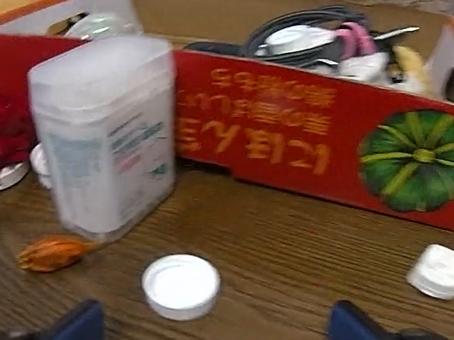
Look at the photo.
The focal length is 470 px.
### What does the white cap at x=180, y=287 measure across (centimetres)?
3.1 cm

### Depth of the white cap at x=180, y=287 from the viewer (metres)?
0.188 m

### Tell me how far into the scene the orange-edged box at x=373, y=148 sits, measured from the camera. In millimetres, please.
220 mm

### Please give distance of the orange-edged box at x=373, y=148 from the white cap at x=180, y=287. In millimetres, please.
114 mm

